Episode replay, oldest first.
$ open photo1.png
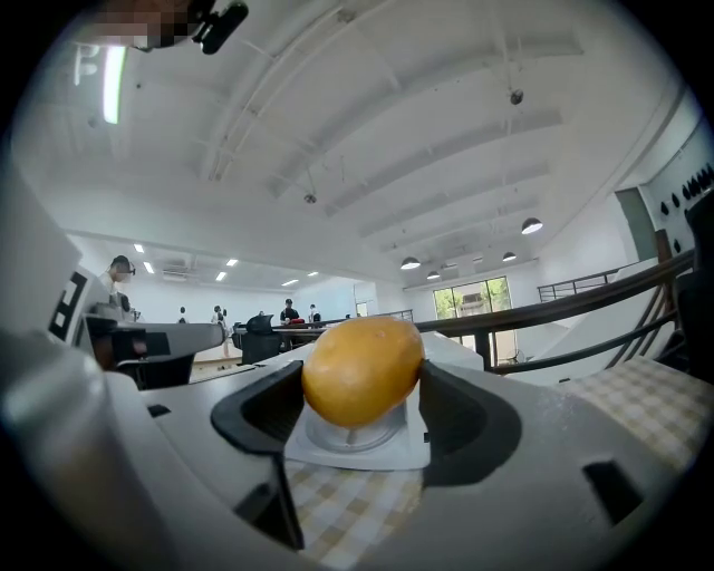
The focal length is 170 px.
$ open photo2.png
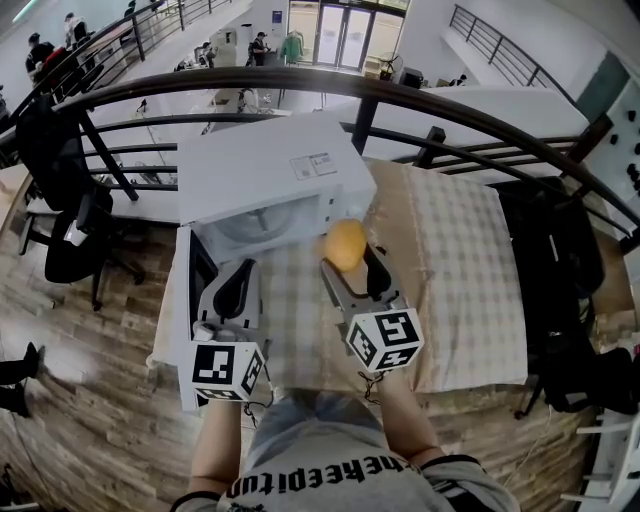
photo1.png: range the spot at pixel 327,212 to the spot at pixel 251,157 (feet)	7.4
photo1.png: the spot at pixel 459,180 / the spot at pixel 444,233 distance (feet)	6.5
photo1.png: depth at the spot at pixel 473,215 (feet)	14.1
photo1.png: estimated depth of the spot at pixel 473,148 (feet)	7.5
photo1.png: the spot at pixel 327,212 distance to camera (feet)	13.5
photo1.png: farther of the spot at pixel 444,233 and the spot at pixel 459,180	spot at pixel 444,233
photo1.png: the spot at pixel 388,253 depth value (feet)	21.0
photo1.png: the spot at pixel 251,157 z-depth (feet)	6.8
